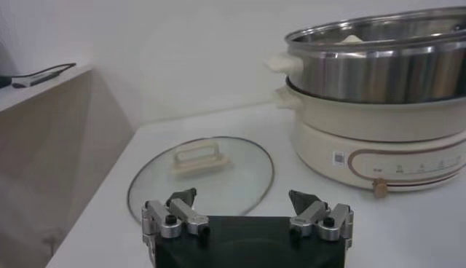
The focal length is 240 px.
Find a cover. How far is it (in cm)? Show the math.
Location: (202, 175)
Opposite edges: (131, 182), (274, 172)
Size in the image = √((274 - 131)² + (182 - 172)²) = 143 px
Real size ≈ 28.1 cm
Depth = focal length · real size / size in the image = 240 · 28.1 / 143 = 47.2 cm
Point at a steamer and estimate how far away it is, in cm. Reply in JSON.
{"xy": [378, 109], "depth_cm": 29.2}
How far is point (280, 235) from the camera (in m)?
0.144
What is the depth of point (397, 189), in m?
0.340
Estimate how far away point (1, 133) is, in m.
0.724
